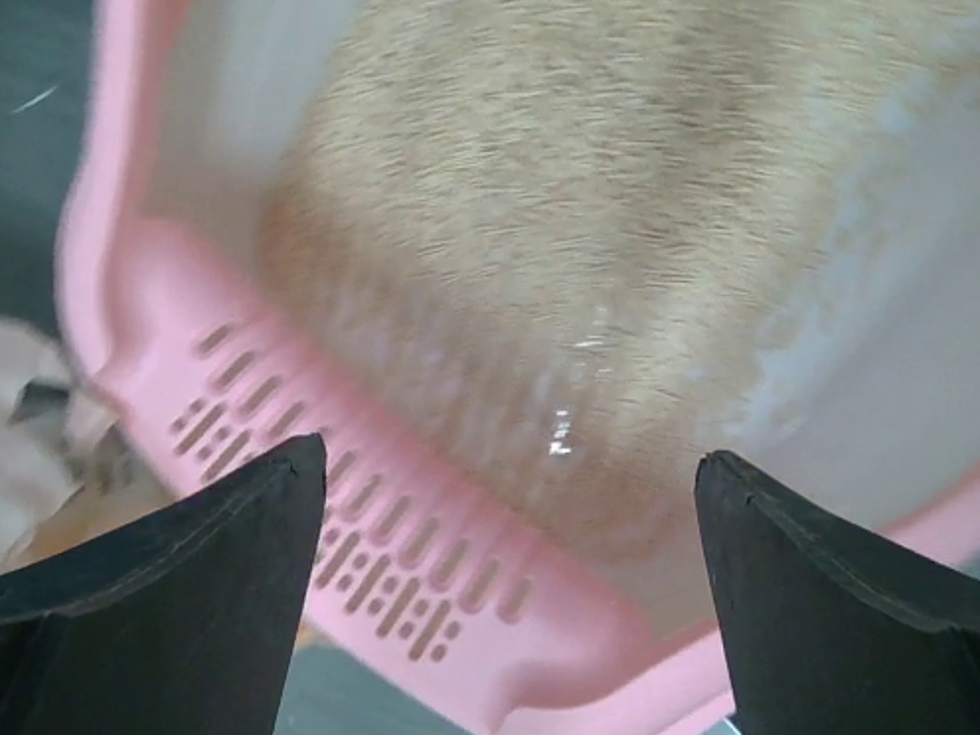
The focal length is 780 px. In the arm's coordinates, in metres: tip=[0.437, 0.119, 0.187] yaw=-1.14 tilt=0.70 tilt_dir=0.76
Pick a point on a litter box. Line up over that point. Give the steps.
Litter box: at (965, 374)
Going straight down, the gripper lands at: (626, 322)
Error right in the image: about 0.115 m
Error up in the image: about -0.008 m
Image right, in the arm's axes = (cos(yaw), sin(yaw)) = (cos(-1.14), sin(-1.14)) = (0.418, -0.909)
Image up, in the arm's axes = (-sin(yaw), cos(yaw)) = (0.909, 0.418)
Move = error right * image right + error up * image up = 0.115 * (0.418, -0.909) + (-0.008) * (0.909, 0.418) = (0.041, -0.108) m
New position = tip + move = (0.437, 0.119) + (0.041, -0.108) = (0.478, 0.011) m
Distance to move = sqrt(0.041^2 + (-0.108)^2) = 0.116 m
Lined up before the move (within 0.02 m)? 0.116 >= 0.02, so no
